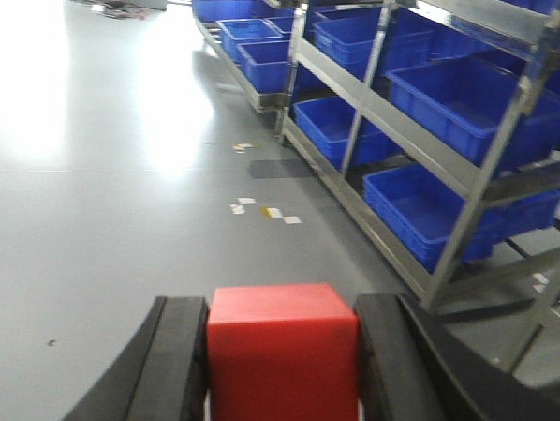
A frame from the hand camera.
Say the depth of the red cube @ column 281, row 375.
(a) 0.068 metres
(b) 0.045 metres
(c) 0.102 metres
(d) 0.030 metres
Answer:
c
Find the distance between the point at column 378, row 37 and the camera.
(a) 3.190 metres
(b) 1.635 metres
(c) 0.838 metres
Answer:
b
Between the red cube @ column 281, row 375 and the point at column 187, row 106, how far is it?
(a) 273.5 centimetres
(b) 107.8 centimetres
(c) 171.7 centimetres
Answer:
a
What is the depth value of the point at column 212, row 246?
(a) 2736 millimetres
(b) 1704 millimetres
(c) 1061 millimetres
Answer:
b
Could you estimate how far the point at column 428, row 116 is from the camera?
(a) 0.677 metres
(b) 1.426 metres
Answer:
b
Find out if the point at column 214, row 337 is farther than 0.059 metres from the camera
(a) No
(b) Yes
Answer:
b
